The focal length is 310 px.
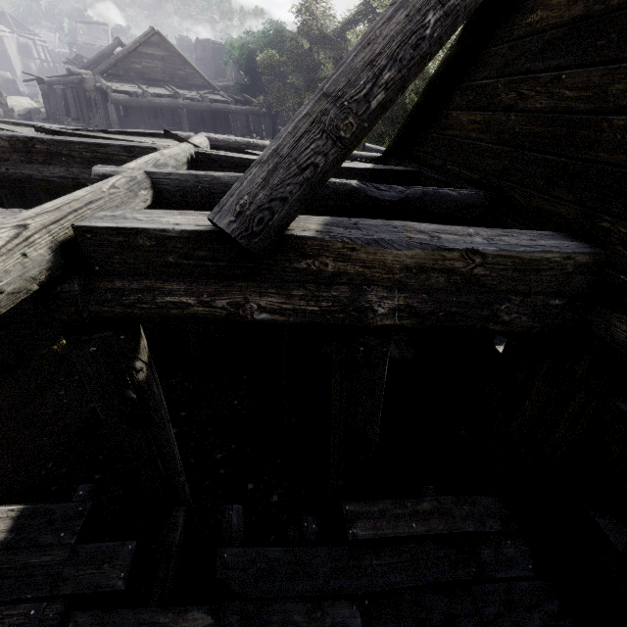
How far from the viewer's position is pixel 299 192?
2041 mm

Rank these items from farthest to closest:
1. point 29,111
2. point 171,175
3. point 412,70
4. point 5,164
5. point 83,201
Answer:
point 29,111, point 5,164, point 171,175, point 83,201, point 412,70

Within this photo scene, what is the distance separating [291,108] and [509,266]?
26.4 meters

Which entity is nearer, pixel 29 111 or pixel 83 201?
pixel 83 201

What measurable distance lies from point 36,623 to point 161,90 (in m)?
27.5

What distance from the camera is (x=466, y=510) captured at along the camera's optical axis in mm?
3758

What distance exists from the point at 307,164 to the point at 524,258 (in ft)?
6.17

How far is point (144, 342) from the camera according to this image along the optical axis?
293cm

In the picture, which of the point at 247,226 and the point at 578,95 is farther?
the point at 578,95

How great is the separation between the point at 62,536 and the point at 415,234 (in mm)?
4444

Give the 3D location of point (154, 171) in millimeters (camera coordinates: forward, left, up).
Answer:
(3535, 1795, 1596)

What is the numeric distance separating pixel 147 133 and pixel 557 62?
764 centimetres

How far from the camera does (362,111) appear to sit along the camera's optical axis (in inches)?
81.2

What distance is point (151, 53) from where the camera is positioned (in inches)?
854

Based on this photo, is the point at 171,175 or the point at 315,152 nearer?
the point at 315,152

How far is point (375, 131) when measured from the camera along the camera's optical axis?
1356 centimetres

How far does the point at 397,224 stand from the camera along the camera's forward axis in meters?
2.64

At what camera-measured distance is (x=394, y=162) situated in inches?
278

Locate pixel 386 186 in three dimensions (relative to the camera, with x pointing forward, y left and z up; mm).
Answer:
(3941, -918, 1595)

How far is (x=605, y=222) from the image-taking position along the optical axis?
8.55 ft

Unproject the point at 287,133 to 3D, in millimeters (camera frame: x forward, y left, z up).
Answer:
(1990, 165, 1141)

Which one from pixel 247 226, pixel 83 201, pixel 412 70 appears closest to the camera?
pixel 247 226

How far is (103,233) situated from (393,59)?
2.25m
